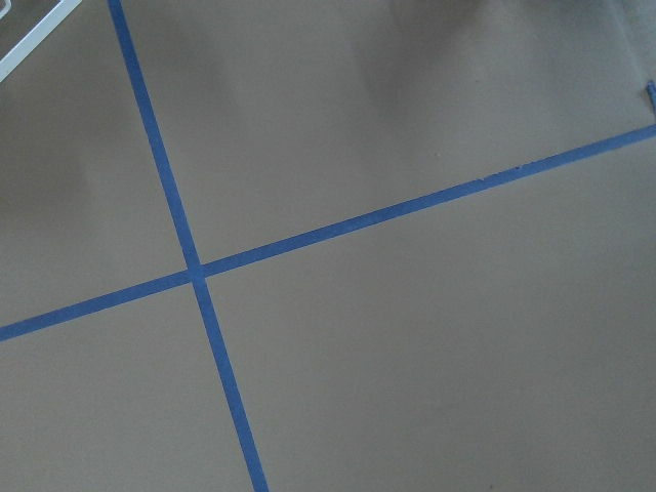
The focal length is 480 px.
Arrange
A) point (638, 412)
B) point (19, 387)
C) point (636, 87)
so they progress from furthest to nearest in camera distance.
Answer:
point (636, 87)
point (638, 412)
point (19, 387)

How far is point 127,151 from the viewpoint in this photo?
365 mm

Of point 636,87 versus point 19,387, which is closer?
point 19,387

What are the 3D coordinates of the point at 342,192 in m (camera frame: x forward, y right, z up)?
(0.374, 0.011, 0.044)

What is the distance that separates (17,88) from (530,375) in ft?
1.484

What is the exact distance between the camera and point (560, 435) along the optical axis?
366mm

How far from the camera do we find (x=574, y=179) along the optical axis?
0.387 metres

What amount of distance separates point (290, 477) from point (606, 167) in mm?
349

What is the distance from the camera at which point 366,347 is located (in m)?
0.364

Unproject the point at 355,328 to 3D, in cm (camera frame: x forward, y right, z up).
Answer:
(36.5, 2.0, -6.1)

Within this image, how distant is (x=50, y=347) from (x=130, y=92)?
201mm

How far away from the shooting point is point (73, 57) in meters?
0.369

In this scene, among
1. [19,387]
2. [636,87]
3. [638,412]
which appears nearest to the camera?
[19,387]

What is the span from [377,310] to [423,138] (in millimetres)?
141

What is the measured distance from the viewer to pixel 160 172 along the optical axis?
365mm

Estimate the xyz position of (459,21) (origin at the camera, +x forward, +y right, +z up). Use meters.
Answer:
(0.394, 0.108, 0.188)

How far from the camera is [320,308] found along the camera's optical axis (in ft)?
1.195

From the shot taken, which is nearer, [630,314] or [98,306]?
[98,306]

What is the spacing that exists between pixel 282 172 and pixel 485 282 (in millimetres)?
181

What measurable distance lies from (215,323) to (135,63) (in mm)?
212

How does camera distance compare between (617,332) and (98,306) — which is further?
(617,332)

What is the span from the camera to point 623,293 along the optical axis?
380 mm

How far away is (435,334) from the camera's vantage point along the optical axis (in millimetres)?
368
